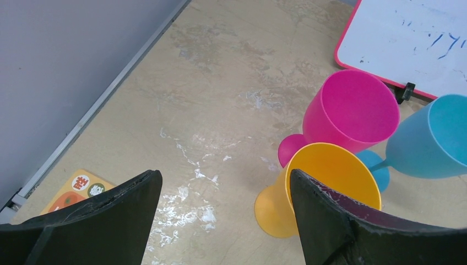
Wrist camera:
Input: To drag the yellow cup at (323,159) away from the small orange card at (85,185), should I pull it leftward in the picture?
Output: no
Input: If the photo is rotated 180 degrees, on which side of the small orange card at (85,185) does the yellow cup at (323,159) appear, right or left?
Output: left
